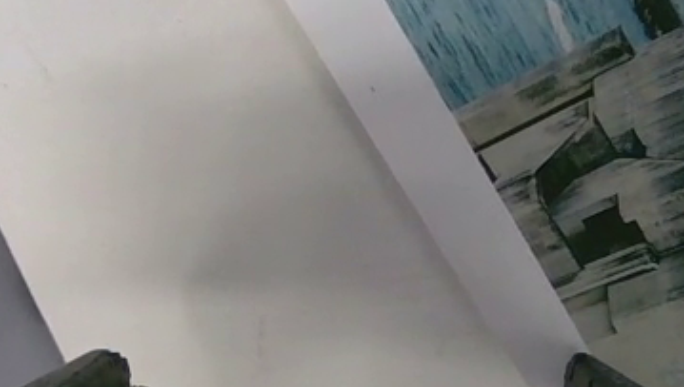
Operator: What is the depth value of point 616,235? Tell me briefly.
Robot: 0.138m, roughly.
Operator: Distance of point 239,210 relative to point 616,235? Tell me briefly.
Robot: That's roughly 0.070m.
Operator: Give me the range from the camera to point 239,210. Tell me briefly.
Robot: I'd estimate 0.161m.
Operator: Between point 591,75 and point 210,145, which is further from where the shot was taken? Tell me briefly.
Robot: Point 210,145 is further.
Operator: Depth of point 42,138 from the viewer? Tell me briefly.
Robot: The camera is 0.169m from point 42,138.
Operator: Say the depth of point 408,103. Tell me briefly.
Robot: Point 408,103 sits about 0.141m away.
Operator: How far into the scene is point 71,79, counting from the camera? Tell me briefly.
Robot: About 0.161m from the camera.
